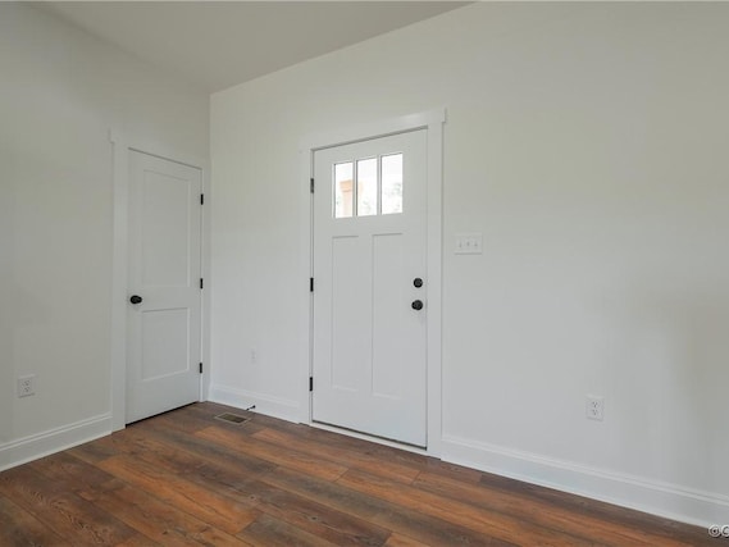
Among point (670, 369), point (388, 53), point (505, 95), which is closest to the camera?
point (670, 369)

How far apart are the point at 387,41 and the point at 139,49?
1.77 m

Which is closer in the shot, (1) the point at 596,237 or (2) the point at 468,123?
(1) the point at 596,237

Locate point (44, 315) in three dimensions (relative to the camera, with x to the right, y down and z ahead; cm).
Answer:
(-192, 26, 225)

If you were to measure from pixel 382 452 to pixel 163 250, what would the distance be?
87.5 inches

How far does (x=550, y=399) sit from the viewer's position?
6.11ft

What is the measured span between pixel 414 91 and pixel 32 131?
230 centimetres

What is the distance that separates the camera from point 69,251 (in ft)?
7.73

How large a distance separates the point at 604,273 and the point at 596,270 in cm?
4

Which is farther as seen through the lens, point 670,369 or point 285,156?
point 285,156

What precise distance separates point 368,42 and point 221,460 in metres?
2.81

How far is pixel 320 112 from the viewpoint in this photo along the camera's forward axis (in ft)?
8.66

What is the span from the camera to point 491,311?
2.02 m

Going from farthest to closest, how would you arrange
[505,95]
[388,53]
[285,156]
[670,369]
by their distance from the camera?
[285,156], [388,53], [505,95], [670,369]

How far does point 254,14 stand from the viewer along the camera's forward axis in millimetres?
2221

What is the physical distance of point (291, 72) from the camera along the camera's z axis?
2.78 meters

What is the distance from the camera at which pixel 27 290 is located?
217cm

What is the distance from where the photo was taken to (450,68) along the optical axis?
84.5 inches

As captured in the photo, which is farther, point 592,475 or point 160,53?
point 160,53

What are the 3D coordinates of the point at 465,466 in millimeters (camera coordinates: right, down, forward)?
(590, 1118, 2050)

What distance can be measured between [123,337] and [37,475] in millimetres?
878

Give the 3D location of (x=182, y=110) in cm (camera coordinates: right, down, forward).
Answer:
(-148, -133, 302)

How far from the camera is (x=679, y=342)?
1.58 m
